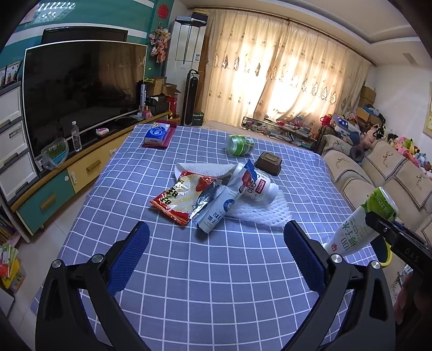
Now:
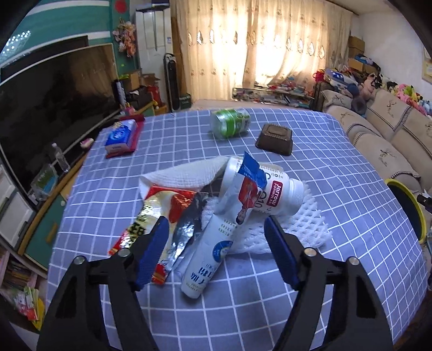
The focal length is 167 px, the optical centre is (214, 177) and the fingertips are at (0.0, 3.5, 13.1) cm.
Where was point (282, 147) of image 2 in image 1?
[272, 169]
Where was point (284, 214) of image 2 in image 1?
[264, 202]
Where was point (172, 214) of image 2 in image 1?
[198, 187]
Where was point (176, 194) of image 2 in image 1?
[203, 176]
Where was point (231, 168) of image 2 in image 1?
[238, 168]
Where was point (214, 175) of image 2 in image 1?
[227, 171]
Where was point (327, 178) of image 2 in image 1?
[299, 195]
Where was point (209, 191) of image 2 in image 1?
[221, 180]
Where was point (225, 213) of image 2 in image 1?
[233, 185]
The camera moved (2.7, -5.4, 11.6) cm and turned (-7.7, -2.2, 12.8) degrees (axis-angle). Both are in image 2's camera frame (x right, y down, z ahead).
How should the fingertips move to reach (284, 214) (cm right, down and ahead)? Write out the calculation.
Same point in image 1: (264, 202)
Lens distortion: small
With the camera's turn undone = (264, 202) rotated by (7.7, 2.2, -12.8) degrees = (273, 167)
Disparity in y = 167 - 214 = -47 px
Pixels from centre = 167 - 177 = -10 px
Depth = (focal length · move down - pixels from centre · move ahead) / disparity = (167 · (-5.4) - (-10) · 11.6) / (-47) = (-901.8 - (-116)) / (-47) = -785.8 / (-47) = 16.7 cm
Right of the camera ≈ 7.5 cm
Down from the camera ≈ 4.0 cm
Offset = (right, down, depth) - fingertips = (7.5, 4.0, 16.7) - (0.0, 3.5, 13.1) = (7.5, 0.5, 3.6) cm
Between the fingers? no
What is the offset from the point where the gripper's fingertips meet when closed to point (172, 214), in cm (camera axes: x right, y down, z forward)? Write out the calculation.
Same point in image 1: (198, 187)
Lens distortion: small
With the camera's turn undone = (198, 187) rotated by (7.7, 2.2, -12.8) degrees = (205, 167)
Disparity in y = 167 - 214 = -47 px
Pixels from centre = 167 - 177 = -10 px
Depth = (focal length · move down - pixels from centre · move ahead) / disparity = (167 · (-5.4) - (-10) · 11.6) / (-47) = (-901.8 - (-116)) / (-47) = -785.8 / (-47) = 16.7 cm
Right of the camera ≈ -4.4 cm
Down from the camera ≈ 3.8 cm
Offset = (right, down, depth) - fingertips = (-4.4, 3.8, 16.7) - (0.0, 3.5, 13.1) = (-4.4, 0.3, 3.6) cm
Between the fingers? no
